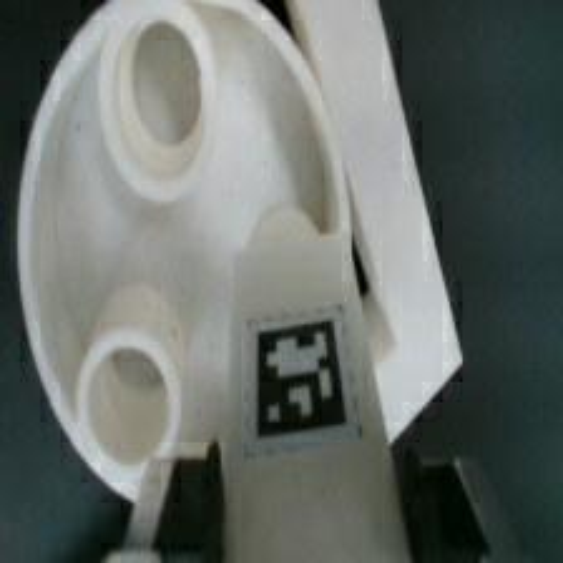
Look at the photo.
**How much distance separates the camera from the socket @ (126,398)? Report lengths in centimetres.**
15.0 cm

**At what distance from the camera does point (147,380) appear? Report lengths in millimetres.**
153 mm

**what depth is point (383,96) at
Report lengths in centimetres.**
12.4 cm

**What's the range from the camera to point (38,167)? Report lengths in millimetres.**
115 mm

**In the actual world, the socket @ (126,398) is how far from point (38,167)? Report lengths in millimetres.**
57 mm

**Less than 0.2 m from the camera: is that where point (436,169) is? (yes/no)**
yes

